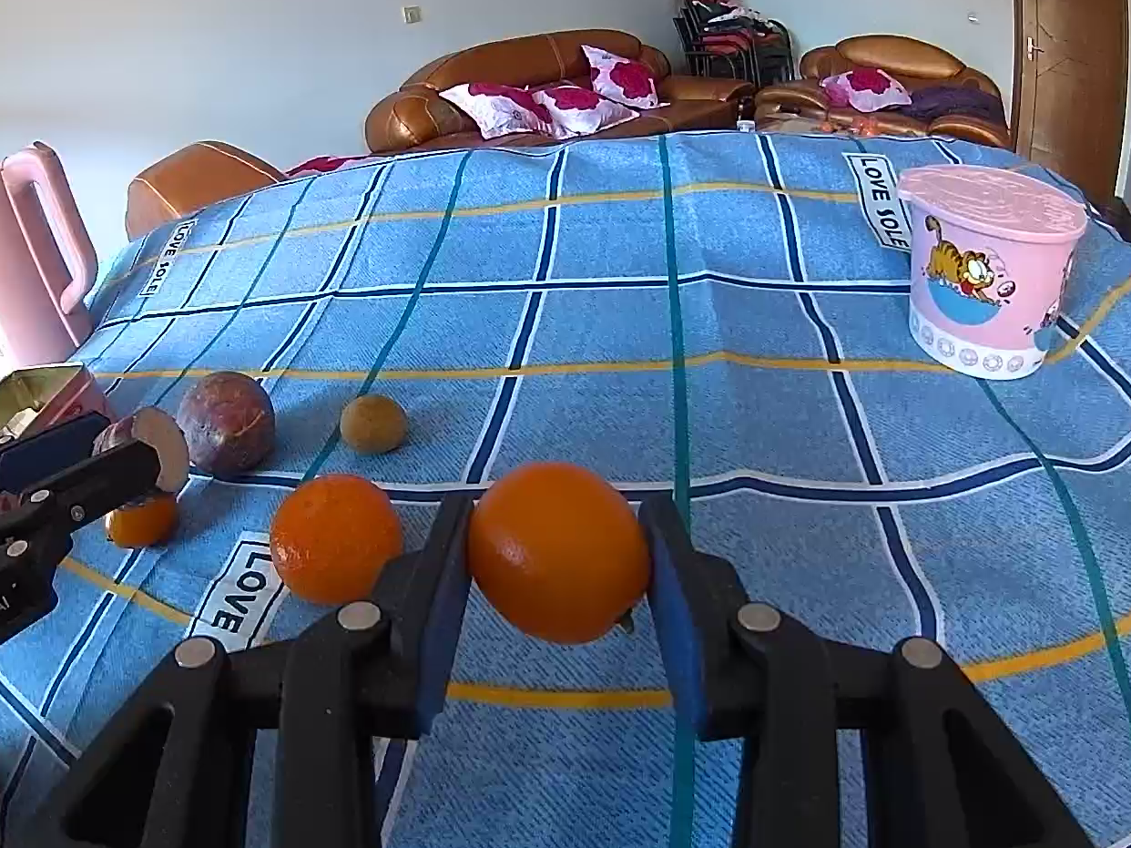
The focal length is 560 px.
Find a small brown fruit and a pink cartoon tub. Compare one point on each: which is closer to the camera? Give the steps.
Small brown fruit: pixel (371, 426), depth ≈ 22.6 cm
Pink cartoon tub: pixel (993, 237), depth ≈ 17.8 cm
Comparison: 17.8 < 22.6
Closer to the camera: pink cartoon tub
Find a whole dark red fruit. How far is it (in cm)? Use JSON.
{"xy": [225, 418], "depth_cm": 21.4}
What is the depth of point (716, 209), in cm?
34.0
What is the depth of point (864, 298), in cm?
28.5
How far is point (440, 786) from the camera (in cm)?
11.7
